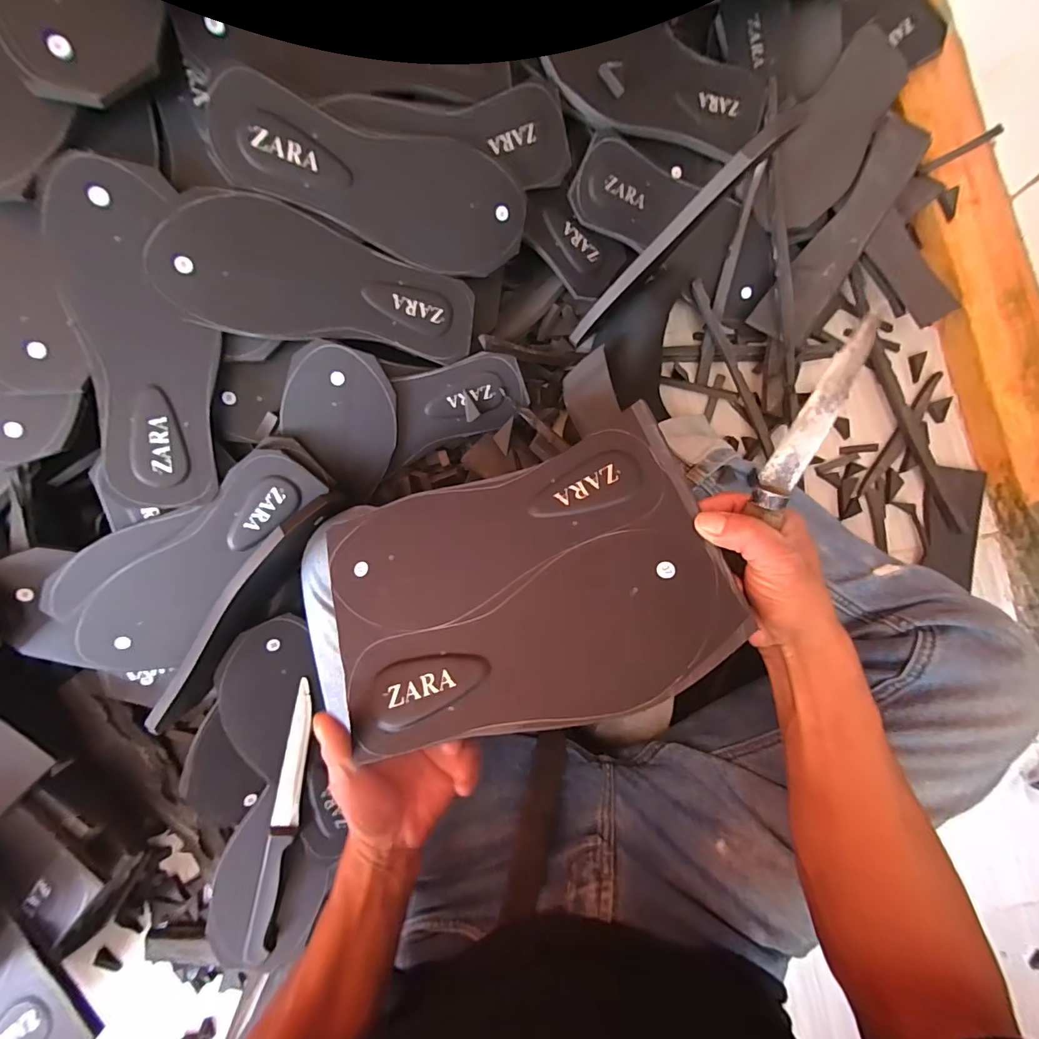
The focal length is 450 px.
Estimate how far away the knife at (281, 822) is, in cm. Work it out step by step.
Edge pixels: (310, 688), (254, 966)
Physical size across the view ≈ 27.4 cm
Size in the image = √((310 - 254)² + (966 - 688)²) = 284 px
Distance = focal length · physical size / size in the image = 450 · 27.4 / 284 = 43.4 cm
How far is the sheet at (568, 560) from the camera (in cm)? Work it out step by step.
Edge pixels: (347, 710), (727, 565)
Physical size across the view ≈ 27.1 cm
Size in the image = √((727 - 347)² + (710 - 565)²) = 407 px
Distance = focal length · physical size / size in the image = 450 · 27.1 / 407 = 30.0 cm
